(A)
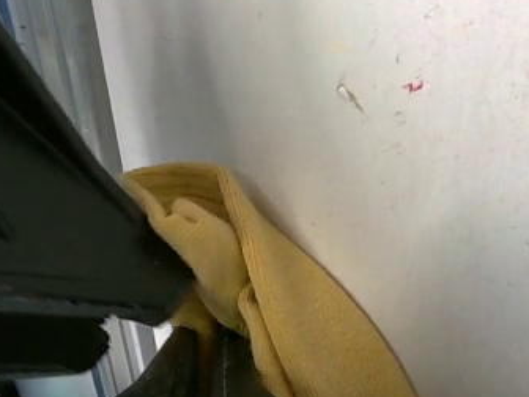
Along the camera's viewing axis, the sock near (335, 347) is twelve centimetres out.
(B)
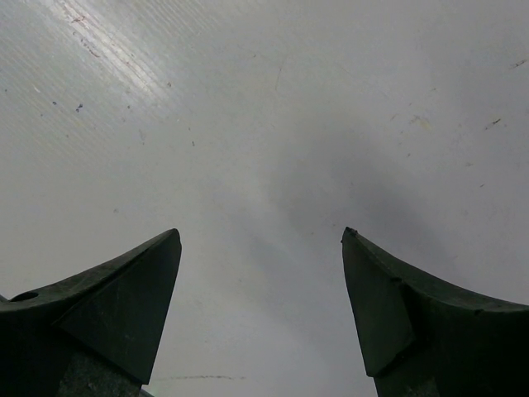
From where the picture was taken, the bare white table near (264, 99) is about twenty-one centimetres away.
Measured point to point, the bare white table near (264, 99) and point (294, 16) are five centimetres apart.
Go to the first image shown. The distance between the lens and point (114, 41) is eighteen centimetres.
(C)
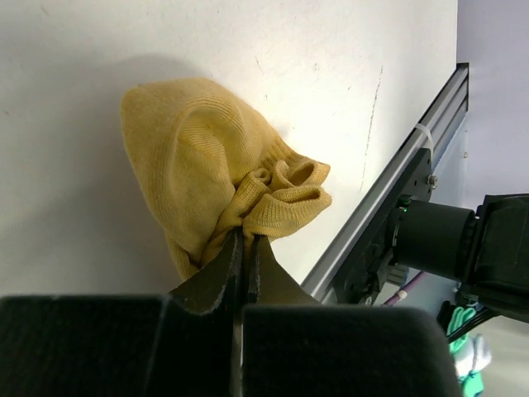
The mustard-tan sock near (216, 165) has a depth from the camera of twelve centimetres.
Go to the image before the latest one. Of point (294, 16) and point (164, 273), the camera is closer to point (164, 273).
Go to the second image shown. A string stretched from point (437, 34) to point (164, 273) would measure twenty centimetres.
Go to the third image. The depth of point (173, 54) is twelve centimetres.
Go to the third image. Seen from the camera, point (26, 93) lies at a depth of nine centimetres.
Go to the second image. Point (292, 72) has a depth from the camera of twenty centimetres.
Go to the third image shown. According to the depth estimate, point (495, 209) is twenty-four centimetres from the camera.
